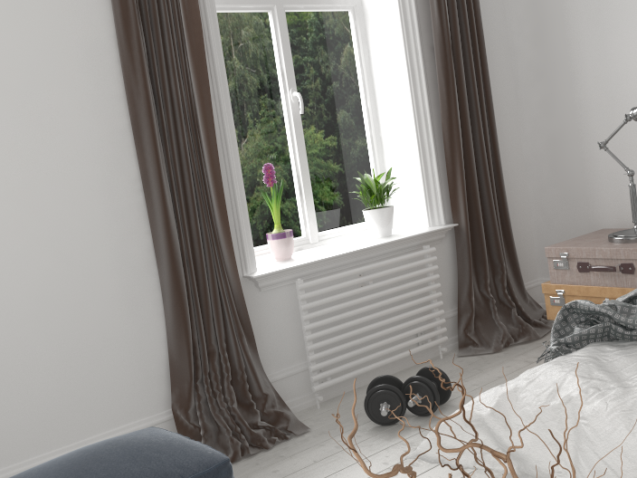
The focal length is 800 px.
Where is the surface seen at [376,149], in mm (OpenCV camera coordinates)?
(328, -500, 4480)

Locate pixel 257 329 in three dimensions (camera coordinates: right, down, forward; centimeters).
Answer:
(-27, 41, 363)

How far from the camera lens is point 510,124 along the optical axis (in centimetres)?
468

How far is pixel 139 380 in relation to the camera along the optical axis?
329 centimetres

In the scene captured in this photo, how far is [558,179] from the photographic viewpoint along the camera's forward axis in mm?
4586

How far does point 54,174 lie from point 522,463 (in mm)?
2015

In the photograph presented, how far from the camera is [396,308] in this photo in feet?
13.1

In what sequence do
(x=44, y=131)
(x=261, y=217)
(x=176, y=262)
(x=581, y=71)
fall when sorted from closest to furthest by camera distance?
(x=44, y=131), (x=176, y=262), (x=261, y=217), (x=581, y=71)

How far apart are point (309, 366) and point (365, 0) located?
2.03m

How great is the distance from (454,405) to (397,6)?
2080 mm

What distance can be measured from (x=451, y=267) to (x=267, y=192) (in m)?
1.10

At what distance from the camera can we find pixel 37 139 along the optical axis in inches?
120

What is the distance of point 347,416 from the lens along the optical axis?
356 cm

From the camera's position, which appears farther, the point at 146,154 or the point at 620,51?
the point at 620,51

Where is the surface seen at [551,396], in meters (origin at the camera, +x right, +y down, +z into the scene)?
(0.60, 0.40, 2.04)

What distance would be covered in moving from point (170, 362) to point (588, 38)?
276cm

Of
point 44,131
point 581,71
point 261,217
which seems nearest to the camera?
point 44,131

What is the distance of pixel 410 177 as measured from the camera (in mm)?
4364

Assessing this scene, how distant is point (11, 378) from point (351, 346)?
152 cm

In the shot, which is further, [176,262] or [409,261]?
[409,261]

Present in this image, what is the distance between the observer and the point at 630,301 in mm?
2468

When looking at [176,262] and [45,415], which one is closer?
[45,415]

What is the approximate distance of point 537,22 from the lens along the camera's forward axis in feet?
14.8
